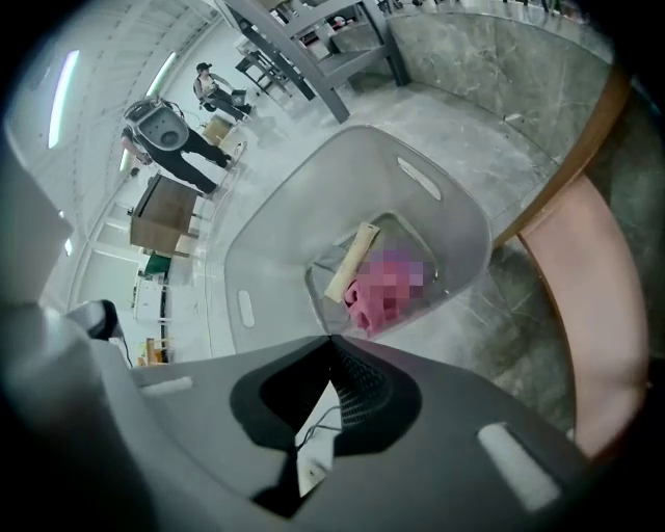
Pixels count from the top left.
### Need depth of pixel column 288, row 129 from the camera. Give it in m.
0.840 metres

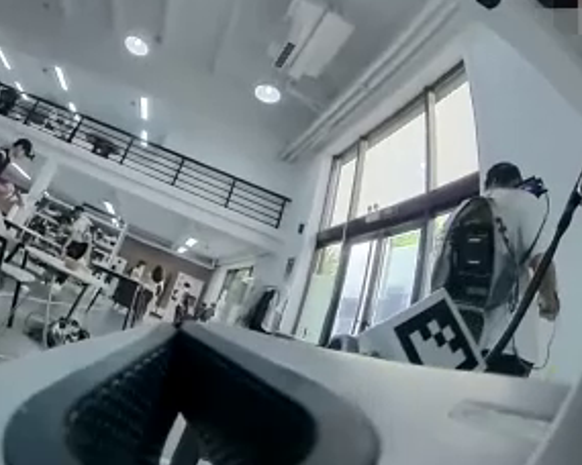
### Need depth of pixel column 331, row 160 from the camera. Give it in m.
6.581 metres

